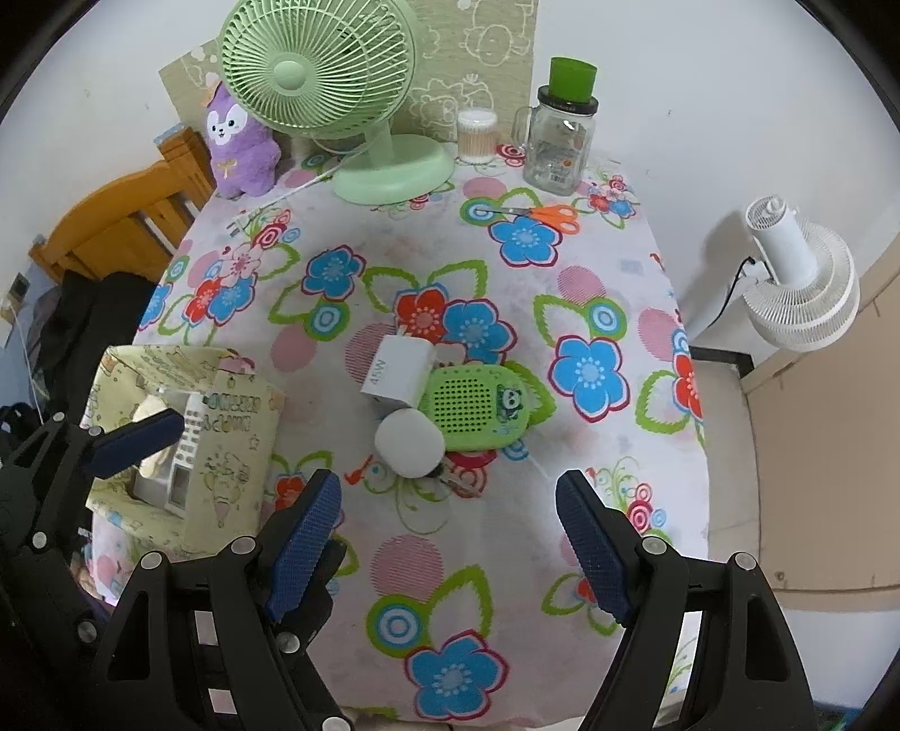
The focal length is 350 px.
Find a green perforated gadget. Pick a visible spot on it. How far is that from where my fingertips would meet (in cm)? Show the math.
Where the fingertips would meet: at (450, 480), depth ≈ 12.9 cm
Green perforated gadget: at (476, 404), depth ≈ 28.4 cm
Ahead = object depth - fingertip depth = 28.4 - 12.9 = 15.5 cm
Right of the fingertips ≈ 2.3 cm
Down from the fingertips ≈ -2.1 cm
Total distance = √(ahead² + right² + down²) = √(15.5² + 2.3² + (-2.1)²) = 15.8 cm
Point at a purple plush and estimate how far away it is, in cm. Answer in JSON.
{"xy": [245, 153], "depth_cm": 36.6}
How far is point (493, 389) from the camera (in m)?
0.288
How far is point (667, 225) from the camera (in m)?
0.554
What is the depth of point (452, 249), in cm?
35.9
